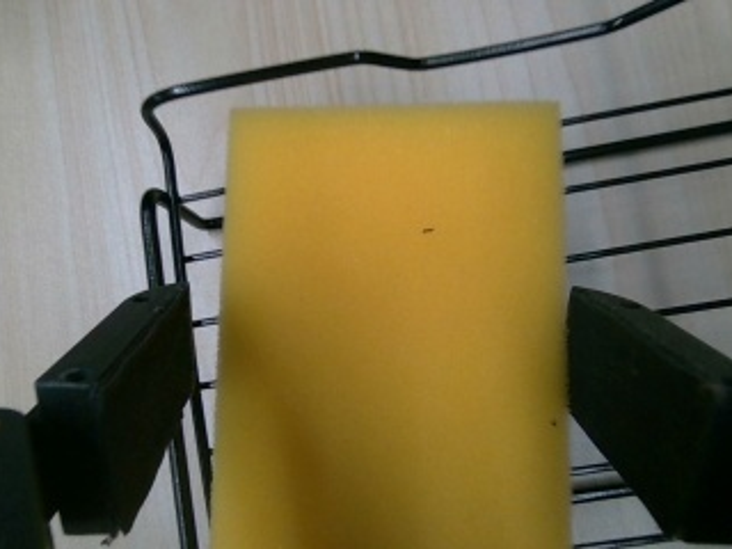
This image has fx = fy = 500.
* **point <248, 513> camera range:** 9.7 cm
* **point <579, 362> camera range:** 9.0 cm
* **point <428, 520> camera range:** 9.7 cm
